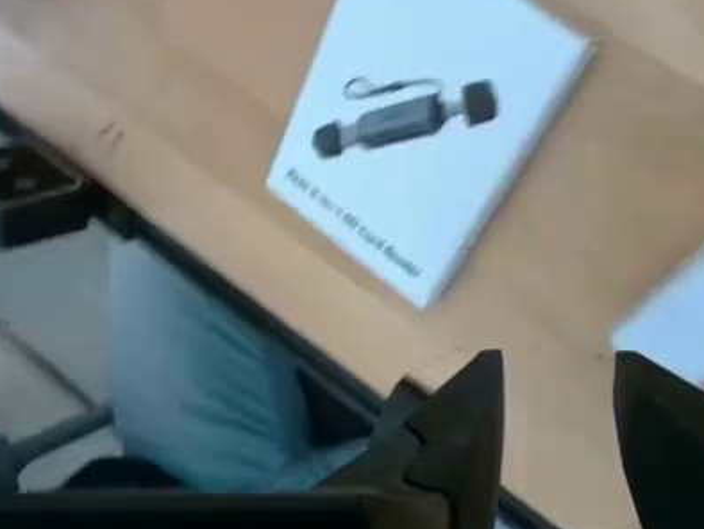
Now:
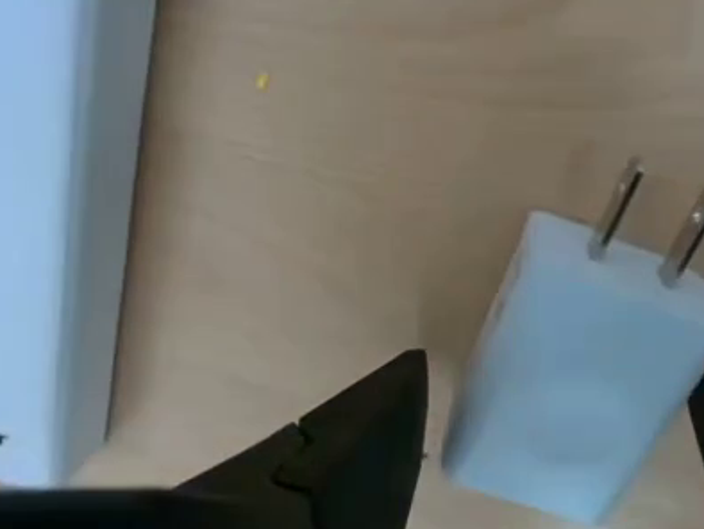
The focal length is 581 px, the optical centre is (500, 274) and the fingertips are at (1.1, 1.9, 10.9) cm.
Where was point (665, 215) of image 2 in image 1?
out of view
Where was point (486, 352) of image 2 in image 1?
[650, 301]
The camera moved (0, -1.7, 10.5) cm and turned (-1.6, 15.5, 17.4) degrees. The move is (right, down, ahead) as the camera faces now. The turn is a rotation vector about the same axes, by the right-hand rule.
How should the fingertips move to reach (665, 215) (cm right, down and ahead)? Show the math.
Match in image 1: out of view, so can't triangulate
Depth ≈ 10.0 cm
Right of the camera = (x - centre x) · depth / focal length = (665 - 500) · 10.0 / 581 = 2.8 cm
Down from the camera = (y - centre y) · depth / focal length = (215 - 274) · 10.0 / 581 = -1.0 cm
From the fingertips = (right, down, depth) - fingertips = (2.8, -1.0, 10.0) - (1.1, 1.9, 10.9) = (1.7, -2.9, -0.9) cm
Is that point where the fingertips would close? no
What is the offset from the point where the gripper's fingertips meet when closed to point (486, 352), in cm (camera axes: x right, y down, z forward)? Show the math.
Match in image 1: (650, 301)
Lens distortion: small
Without the rotation = (650, 301) rotated by (1.6, -15.5, -17.4) degrees = (491, 263)
Disparity in y = 263 - 352 = -89 px
Pixels from centre = 263 - 274 = -11 px
Depth = (focal length · move down - pixels from centre · move ahead) / disparity = (581 · (-1.7) - (-11) · 10.5) / (-89) = (-987.7 - (-115.5)) / (-89) = -872.2 / (-89) = 9.8 cm
Right of the camera = (x - centre x) · depth / focal length = (486 - 500) · 9.8 / 581 = -0.2 cm
Down from the camera = (y - centre y) · depth / focal length = (352 - 274) · 9.8 / 581 = 1.3 cm
From the fingertips = (right, down, depth) - fingertips = (-0.2, 1.3, 9.8) - (1.1, 1.9, 10.9) = (-1.3, -0.6, -1.1) cm
Is that point where the fingertips would close? yes
